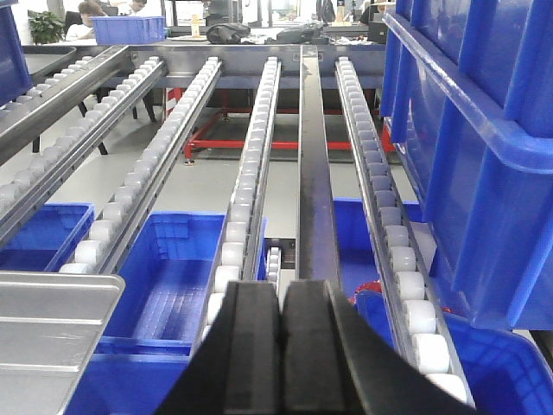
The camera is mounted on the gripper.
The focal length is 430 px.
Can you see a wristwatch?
No.
Tell which is farther away: the surface at <325, 73> or the blue crate at <484, 173>. Tell me briefly. If something is missing from the image, reply 'not visible'.
The surface at <325, 73> is more distant.
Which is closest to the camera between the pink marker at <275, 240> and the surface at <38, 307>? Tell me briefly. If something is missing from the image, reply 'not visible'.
not visible
What distance is the surface at <333, 342> from the camera at, in centimetres? Tell me briefly.
Depth: 9.1 cm.
Locate a steel divider with one point. If something is missing from the image, reply 'not visible'.
<310, 173>
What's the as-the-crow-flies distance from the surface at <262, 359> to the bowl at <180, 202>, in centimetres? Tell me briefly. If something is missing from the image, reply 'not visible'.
not visible
Which is further off, the surface at <120, 213> or the surface at <315, 157>? Tell me briefly.
The surface at <315, 157>, I'd say.
